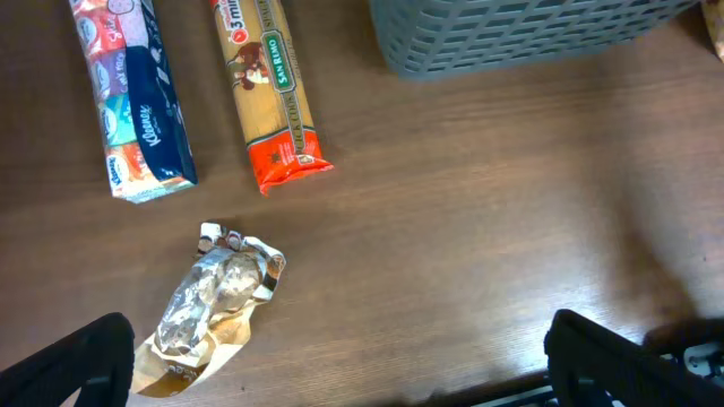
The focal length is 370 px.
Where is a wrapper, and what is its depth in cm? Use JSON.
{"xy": [201, 334], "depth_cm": 36.8}
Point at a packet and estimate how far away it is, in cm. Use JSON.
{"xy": [267, 88], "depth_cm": 42.6}
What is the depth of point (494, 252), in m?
0.450
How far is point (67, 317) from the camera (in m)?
0.402
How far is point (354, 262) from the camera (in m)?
0.435
